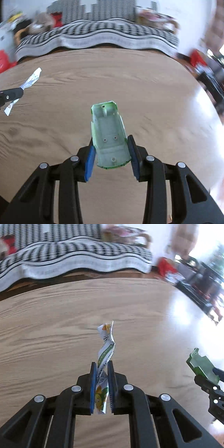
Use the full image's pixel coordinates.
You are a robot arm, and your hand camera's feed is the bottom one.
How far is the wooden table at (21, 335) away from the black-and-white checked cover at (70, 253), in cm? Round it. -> Approximately 69 centimeters.
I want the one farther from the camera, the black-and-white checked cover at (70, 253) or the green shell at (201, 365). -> The black-and-white checked cover.
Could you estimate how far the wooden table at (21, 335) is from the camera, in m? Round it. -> Approximately 0.20 meters.
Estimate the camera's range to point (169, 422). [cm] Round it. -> Approximately 5 centimeters.
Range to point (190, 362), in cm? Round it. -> Approximately 17 centimeters.
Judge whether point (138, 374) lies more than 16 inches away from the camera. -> No.
